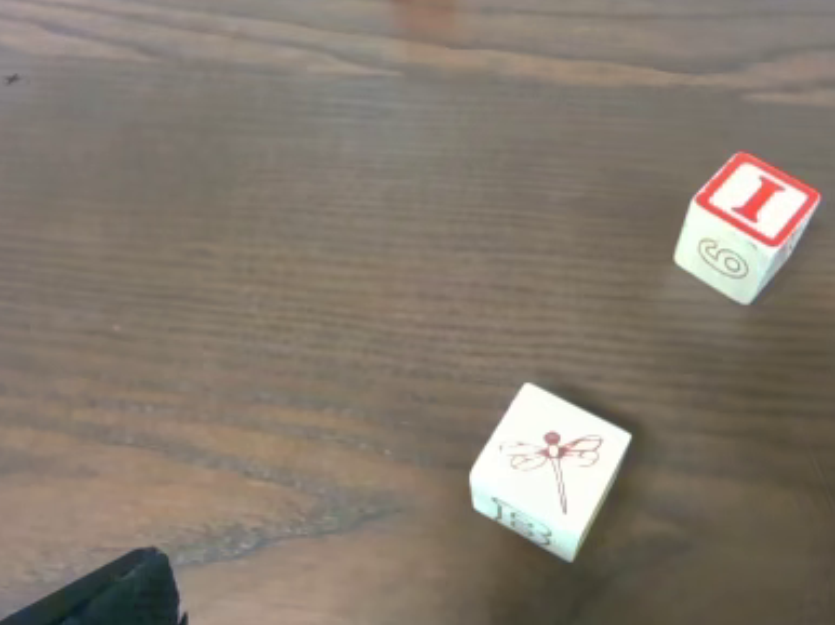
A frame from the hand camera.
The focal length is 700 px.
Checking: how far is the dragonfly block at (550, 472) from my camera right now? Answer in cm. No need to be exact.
17

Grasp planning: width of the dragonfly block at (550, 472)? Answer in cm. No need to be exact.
3

